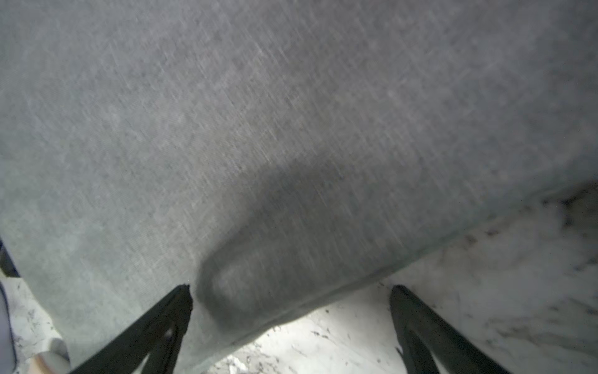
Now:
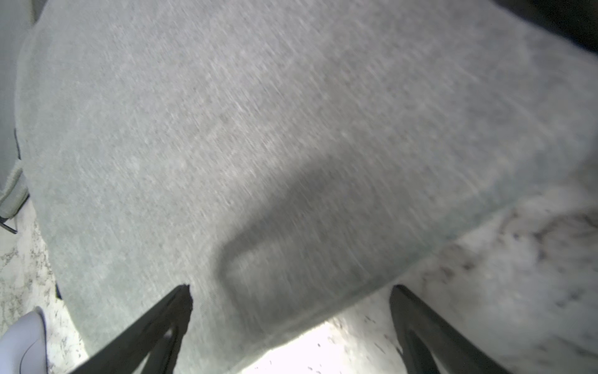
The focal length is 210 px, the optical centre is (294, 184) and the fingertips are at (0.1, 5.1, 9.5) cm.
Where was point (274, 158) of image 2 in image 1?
[301, 117]
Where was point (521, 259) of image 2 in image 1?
[546, 226]
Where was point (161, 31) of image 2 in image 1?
out of view
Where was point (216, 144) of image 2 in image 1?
[226, 95]
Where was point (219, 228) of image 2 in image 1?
[227, 197]
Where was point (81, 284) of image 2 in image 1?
[43, 256]
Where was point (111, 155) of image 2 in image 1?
[79, 101]
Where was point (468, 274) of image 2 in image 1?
[491, 240]
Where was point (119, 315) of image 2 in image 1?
[97, 290]
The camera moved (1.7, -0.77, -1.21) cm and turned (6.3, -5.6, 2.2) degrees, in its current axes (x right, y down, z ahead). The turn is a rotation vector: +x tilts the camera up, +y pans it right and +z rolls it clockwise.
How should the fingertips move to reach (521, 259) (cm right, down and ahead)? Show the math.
Same point in image 1: (546, 226)
Lens distortion: small
With the camera's turn undone = (546, 226) rotated by (-6.3, 5.6, -2.2) degrees = (614, 247)
Parallax in x = 614 - 521 = 93 px
Pixels from centre = 614 - 294 = 320 px
Depth = (focal length × move right - pixels from centre × move ahead) / parallax = (210 × 1.7 - 320 × (-1.21)) / 93 = (357 - (-387.2)) / 93 = 744.2 / 93 = 8.0 cm
Right of the camera ≈ 8.7 cm
Down from the camera ≈ 2.7 cm
Offset = (right, down, depth) - fingertips = (8.7, 2.7, 8.0) - (0.1, 5.1, 9.5) = (8.6, -2.4, -1.5) cm
Between the fingers? no
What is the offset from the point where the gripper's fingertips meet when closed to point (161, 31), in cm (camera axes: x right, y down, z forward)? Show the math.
Same point in image 1: out of view, so can't triangulate
Depth ≈ 13.7 cm
Right of the camera ≈ -8.7 cm
Down from the camera ≈ -9.3 cm
Offset = (right, down, depth) - fingertips = (-8.7, -9.3, 13.7) - (0.1, 5.1, 9.5) = (-8.8, -14.4, 4.2) cm
Between the fingers? no
